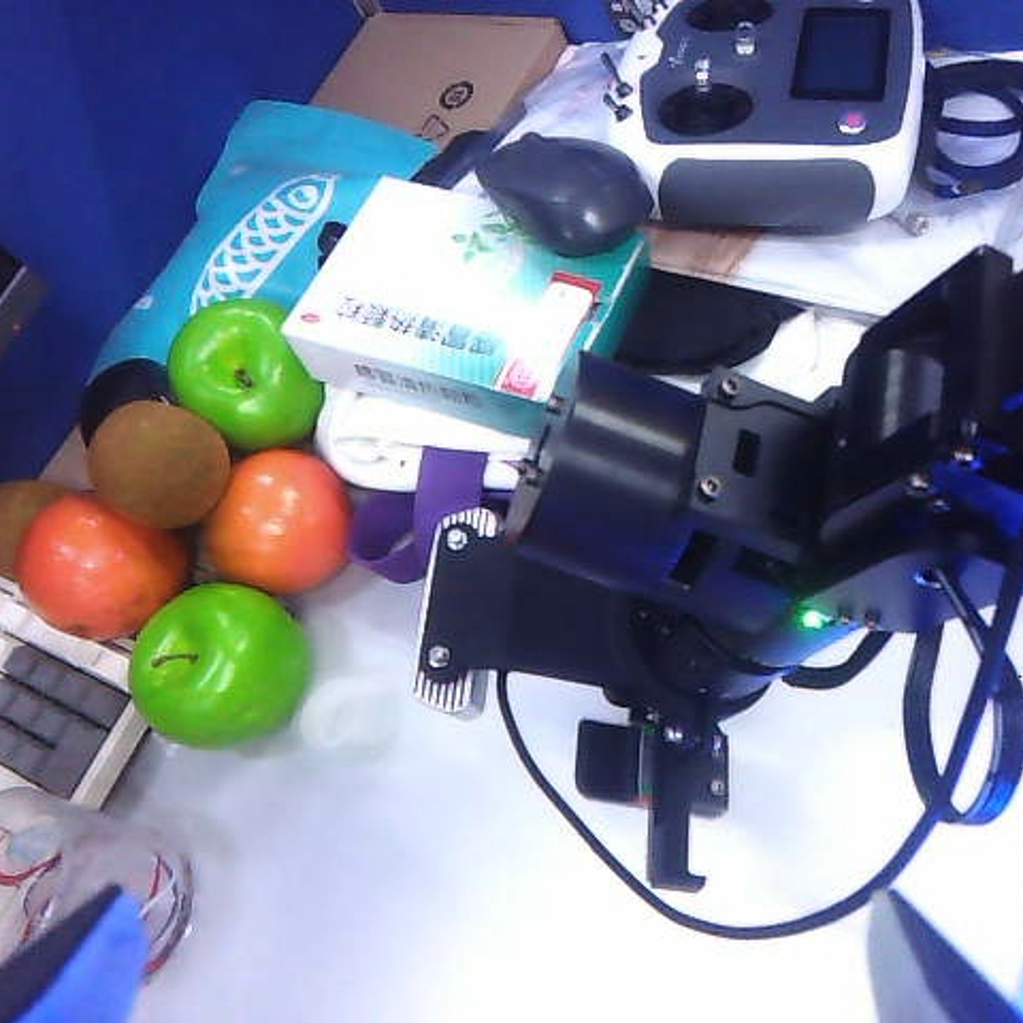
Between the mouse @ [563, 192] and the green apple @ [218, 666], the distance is 0.271 meters.
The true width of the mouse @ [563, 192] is 0.055 meters.
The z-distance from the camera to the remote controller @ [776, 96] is 0.470 meters.
